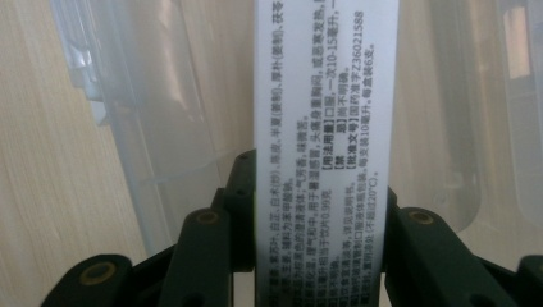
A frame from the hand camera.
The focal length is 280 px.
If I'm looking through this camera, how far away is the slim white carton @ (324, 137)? about 0.063 m
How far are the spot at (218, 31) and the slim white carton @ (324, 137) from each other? about 0.149 m
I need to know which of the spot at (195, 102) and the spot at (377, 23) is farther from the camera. the spot at (195, 102)
